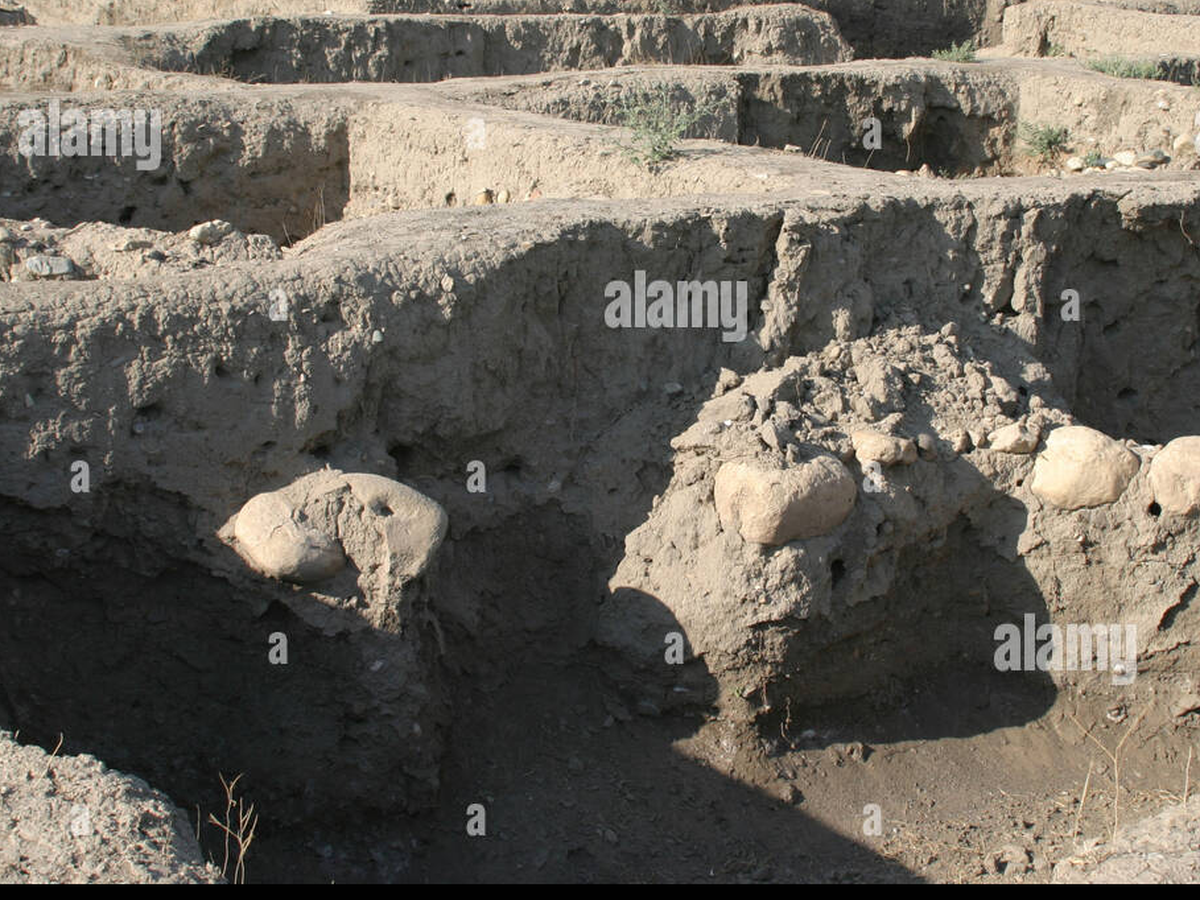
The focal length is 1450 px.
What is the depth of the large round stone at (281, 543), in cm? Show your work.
Edge pixels: (243, 505), (329, 579)
Physical span ≈ 30.0 cm
Apparent span = √((329 - 243)² + (579 - 505)²) = 113 px
Depth = focal length × physical span / apparent span = 1450 × 30.0 / 113 = 385.0 cm
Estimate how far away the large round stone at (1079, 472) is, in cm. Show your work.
Edge pixels: (1033, 467), (1139, 467)
Physical span ≈ 33.5 cm
Apparent span = 1139 - 1033 = 106 px
Depth = focal length × physical span / apparent span = 1450 × 33.5 / 106 = 458.3 cm
